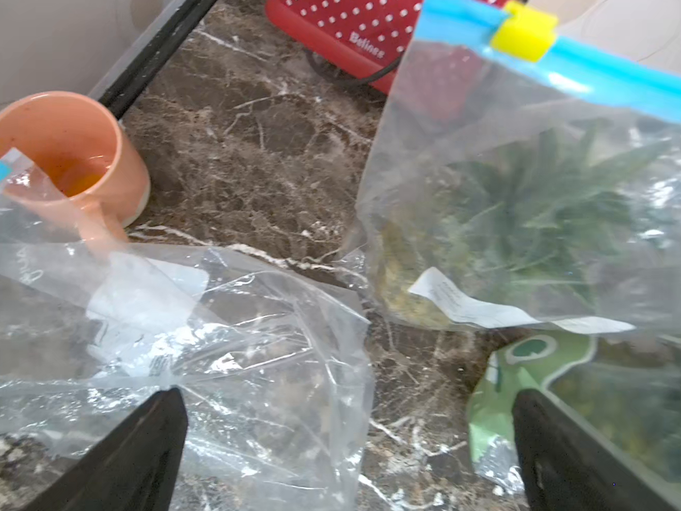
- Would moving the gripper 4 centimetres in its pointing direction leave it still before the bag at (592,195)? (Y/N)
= Y.
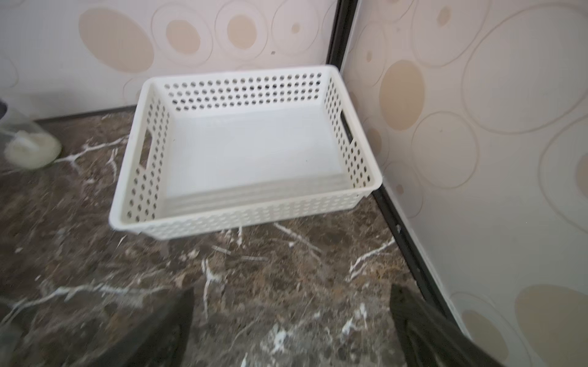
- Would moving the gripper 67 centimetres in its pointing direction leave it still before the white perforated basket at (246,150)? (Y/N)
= N.
